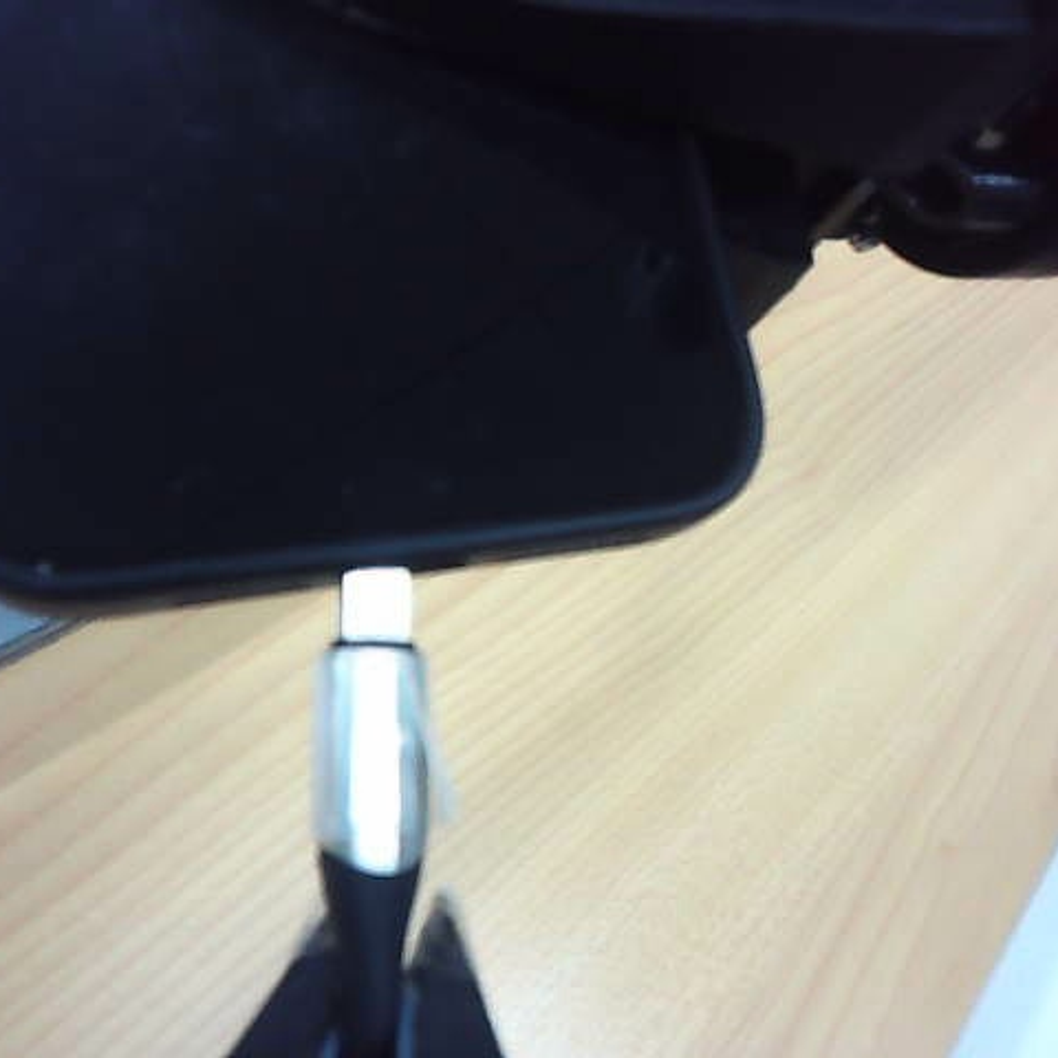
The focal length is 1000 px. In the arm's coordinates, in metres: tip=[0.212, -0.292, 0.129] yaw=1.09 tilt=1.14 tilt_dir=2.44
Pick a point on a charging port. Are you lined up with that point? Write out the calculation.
Charging port: at (380, 556)
Going straight down, the gripper lands at: (172, 1042)
Offset right in the picture ≈ -0.013 m, ignoring height (the point only appears right of the landing spot because of the viewpoint)
Offset up in the picture ≈ 0.025 m
Picture right, in the arm's axes = (cos(yaw), sin(yaw)) = (cos(1.09), sin(1.09)) = (0.462, 0.887)
Picture up, in the arm's axes = (-sin(yaw), cos(yaw)) = (-0.887, 0.462)
Move = offset right × picture right + offset up × picture up = -0.013 × (0.462, 0.887) + 0.025 × (-0.887, 0.462) = (-0.028, 0.000) m
Goal = tip + move = (0.212, -0.292) + (-0.028, 0.000) = (0.184, -0.292) m
Length of the move = √((-0.028)² + 0.000²) = 0.028 m
Lined up (within 0.02 m)? 0.028 ≥ 0.02, so no
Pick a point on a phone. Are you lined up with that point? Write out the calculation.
Phone: at (314, 274)
Going straight down, the gripper lands at: (172, 1042)
Offset right in the picture ≈ -0.023 m, ignoring height (the point only appears right of the landing spot because of the viewpoint)
Offset up in the picture ≈ 0.049 m
Picture right, in the arm's axes = (cos(yaw), sin(yaw)) = (cos(1.09), sin(1.09)) = (0.462, 0.887)
Picture up, in the arm's axes = (-sin(yaw), cos(yaw)) = (-0.887, 0.462)
Move = offset right × picture right + offset up × picture up = -0.023 × (0.462, 0.887) + 0.049 × (-0.887, 0.462) = (-0.054, 0.002) m
Goal = tip + move = (0.212, -0.292) + (-0.054, 0.002) = (0.158, -0.290) m
Length of the move = √((-0.054)² + 0.002²) = 0.054 m
Lined up (within 0.02 m)? 0.054 ≥ 0.02, so no
